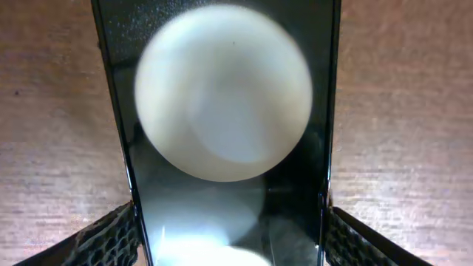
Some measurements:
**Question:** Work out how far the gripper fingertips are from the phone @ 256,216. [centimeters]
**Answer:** 0.9 cm

